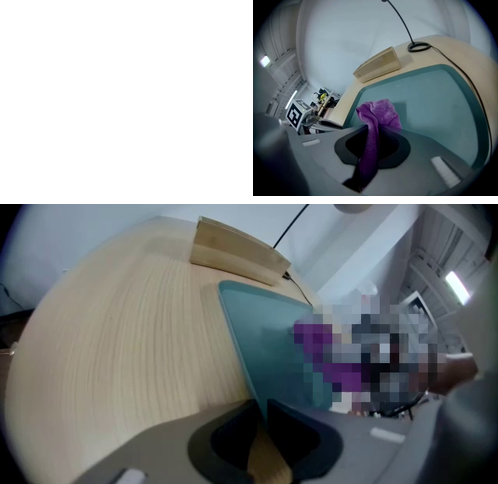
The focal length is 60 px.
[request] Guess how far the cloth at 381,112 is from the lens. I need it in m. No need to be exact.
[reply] The camera sees the cloth at 381,112 at a depth of 0.11 meters.
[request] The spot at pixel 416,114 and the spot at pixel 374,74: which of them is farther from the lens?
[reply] Out of the spot at pixel 416,114 and the spot at pixel 374,74, the one further from the camera is the spot at pixel 374,74.
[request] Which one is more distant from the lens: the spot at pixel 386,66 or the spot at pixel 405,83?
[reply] Seen from the camera, of the spot at pixel 386,66 and the spot at pixel 405,83 the further one is the spot at pixel 386,66.
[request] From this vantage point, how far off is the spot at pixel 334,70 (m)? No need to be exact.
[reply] The camera's distance to the spot at pixel 334,70 comes out to 1.03 meters.
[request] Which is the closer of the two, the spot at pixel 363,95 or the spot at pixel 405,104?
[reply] In the depth comparison of the spot at pixel 363,95 and the spot at pixel 405,104, the closer one is the spot at pixel 405,104.
